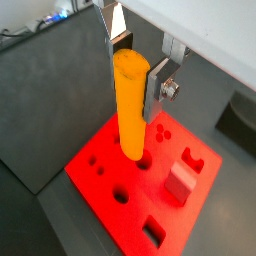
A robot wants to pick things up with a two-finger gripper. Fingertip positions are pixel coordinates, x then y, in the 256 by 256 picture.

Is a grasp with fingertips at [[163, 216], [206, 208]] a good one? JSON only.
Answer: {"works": false, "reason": "slips"}

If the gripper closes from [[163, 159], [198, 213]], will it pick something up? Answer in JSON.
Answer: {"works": true}

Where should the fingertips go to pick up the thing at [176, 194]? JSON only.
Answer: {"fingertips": [[168, 204], [187, 168]]}

